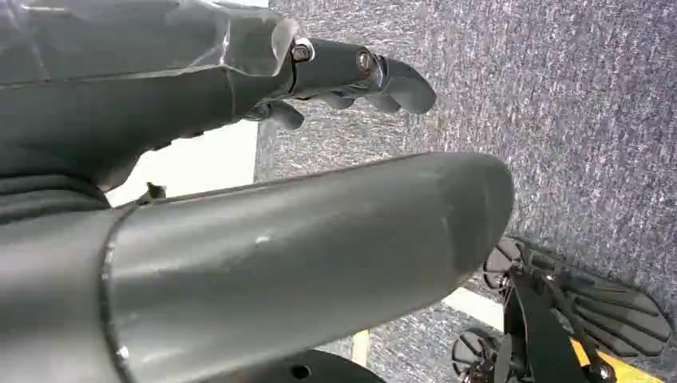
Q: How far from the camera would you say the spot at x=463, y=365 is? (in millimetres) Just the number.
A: 603
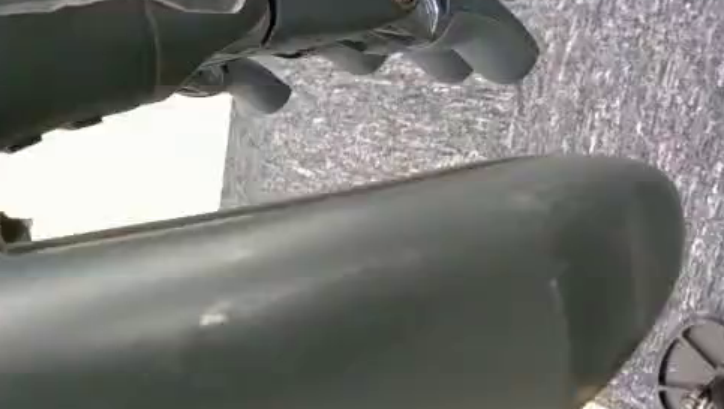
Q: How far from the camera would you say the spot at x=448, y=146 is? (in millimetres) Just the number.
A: 736
